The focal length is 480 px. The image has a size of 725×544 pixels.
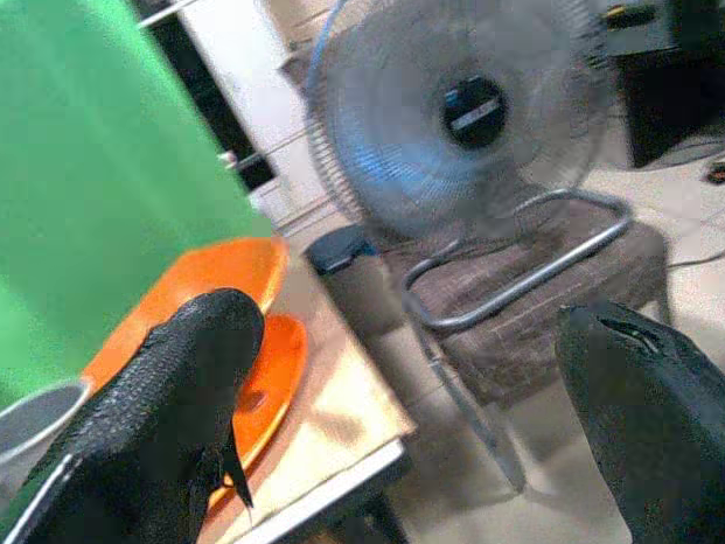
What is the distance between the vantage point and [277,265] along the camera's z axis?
381 mm

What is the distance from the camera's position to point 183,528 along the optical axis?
68mm

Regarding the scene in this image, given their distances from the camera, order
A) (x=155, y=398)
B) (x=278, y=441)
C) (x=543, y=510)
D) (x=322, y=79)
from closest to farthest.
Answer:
(x=155, y=398) < (x=278, y=441) < (x=322, y=79) < (x=543, y=510)

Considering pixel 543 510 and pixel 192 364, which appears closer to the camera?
pixel 192 364

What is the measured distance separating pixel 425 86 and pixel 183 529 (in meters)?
0.63

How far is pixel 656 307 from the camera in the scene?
774 millimetres

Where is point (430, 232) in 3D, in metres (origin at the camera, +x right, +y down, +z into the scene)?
(0.106, -0.060, 0.747)

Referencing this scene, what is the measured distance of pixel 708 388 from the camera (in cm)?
6.5

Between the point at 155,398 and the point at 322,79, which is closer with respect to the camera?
the point at 155,398

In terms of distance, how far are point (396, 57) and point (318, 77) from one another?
106 millimetres

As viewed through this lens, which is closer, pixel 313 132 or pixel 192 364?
pixel 192 364

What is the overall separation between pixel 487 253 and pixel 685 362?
816 mm

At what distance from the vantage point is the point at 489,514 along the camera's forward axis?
2.852 feet

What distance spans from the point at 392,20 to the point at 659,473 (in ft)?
2.11

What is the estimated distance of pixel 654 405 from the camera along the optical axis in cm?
7.0

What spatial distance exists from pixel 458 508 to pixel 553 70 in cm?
77.7

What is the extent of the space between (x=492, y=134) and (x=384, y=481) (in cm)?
51.0

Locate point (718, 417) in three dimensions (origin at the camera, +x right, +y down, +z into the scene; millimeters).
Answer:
(47, 19, 62)

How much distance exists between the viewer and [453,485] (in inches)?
37.24

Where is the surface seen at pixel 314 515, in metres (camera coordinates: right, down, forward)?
(-0.027, 0.138, 0.268)

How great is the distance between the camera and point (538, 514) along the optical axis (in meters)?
0.83

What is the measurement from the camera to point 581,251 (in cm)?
74.2

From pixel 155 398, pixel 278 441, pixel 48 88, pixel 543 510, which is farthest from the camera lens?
pixel 543 510
